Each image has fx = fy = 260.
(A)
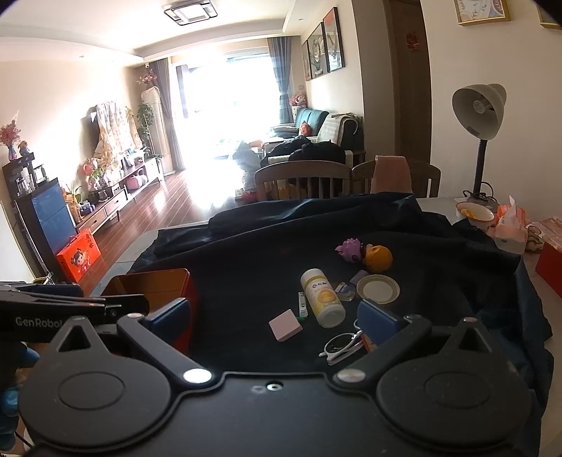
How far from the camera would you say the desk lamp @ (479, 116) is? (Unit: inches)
17.3 inches
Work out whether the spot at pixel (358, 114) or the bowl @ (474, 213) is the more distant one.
The spot at pixel (358, 114)
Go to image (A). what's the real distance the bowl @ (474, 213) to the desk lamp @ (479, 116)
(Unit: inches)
9.9 inches
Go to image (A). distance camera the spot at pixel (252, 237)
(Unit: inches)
22.5 inches
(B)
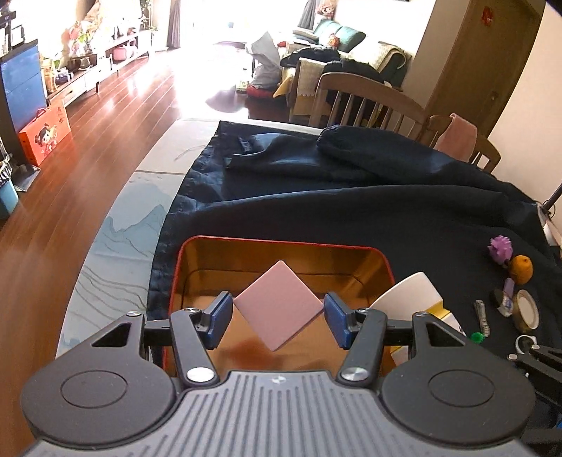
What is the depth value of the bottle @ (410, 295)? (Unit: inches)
5.2 inches
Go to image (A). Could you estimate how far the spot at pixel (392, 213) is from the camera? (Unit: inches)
22.7 inches
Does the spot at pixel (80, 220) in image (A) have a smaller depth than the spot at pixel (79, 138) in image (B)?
No
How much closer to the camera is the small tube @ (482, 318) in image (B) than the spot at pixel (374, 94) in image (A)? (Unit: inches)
62.3 inches
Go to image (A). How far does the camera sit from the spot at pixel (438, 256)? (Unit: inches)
18.1 inches
